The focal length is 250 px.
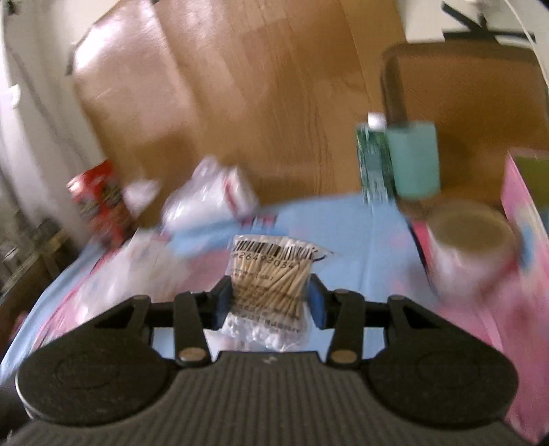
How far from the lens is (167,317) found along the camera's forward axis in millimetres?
82

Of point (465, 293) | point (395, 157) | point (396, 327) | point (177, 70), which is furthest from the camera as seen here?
point (177, 70)

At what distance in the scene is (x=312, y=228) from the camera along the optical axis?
1.125ft

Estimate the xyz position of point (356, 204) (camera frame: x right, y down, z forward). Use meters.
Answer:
(0.131, -0.022, 0.366)

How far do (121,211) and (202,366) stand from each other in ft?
1.77

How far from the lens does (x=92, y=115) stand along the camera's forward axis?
53.8cm

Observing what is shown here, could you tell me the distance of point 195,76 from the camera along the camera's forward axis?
0.42m

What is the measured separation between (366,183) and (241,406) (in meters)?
0.38

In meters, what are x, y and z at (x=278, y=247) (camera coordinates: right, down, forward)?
(0.005, 0.014, 0.129)

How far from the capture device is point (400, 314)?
0.07 meters

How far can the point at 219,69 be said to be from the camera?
0.40 meters

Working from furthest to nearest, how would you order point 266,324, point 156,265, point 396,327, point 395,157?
point 395,157 > point 156,265 > point 266,324 > point 396,327

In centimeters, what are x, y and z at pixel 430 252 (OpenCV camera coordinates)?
(14.7, 3.0, 19.7)

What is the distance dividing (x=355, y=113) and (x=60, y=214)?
2.618 feet

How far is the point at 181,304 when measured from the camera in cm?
8.2

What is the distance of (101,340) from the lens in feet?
0.17

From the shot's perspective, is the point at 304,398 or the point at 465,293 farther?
the point at 465,293

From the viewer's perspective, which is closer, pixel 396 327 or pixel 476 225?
pixel 396 327

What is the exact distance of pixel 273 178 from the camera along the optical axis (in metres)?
0.50

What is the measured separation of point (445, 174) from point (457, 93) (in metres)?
0.14

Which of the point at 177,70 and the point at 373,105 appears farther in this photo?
the point at 177,70

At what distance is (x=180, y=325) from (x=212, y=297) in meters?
0.03

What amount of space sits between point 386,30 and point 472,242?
13.36 inches
